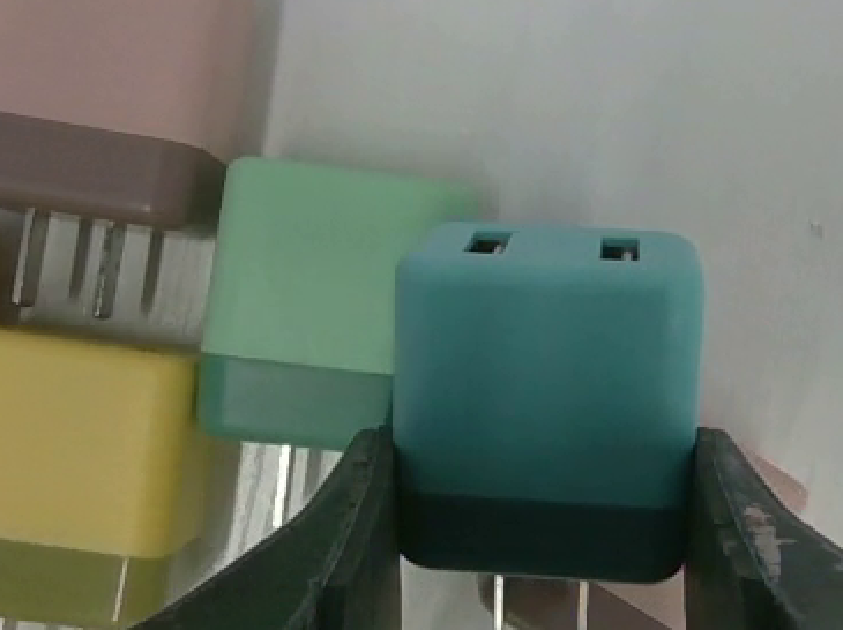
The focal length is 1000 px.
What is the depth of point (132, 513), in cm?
15.6
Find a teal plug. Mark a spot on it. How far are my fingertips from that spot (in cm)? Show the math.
Where the fingertips would meet: at (554, 454), depth ≈ 14.9 cm
Teal plug: at (548, 312), depth ≈ 12.8 cm
Forward = object depth - fingertip depth = 12.8 - 14.9 = -2.1 cm
Right of the fingertips ≈ 0.0 cm
Down from the fingertips ≈ -2.1 cm
Distance = sqrt(forward^2 + right^2 + down^2) = sqrt((-2.1)^2 + 0.0^2 + (-2.1)^2) = 3.0 cm
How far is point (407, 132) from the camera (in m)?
0.184
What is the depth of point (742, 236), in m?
0.191
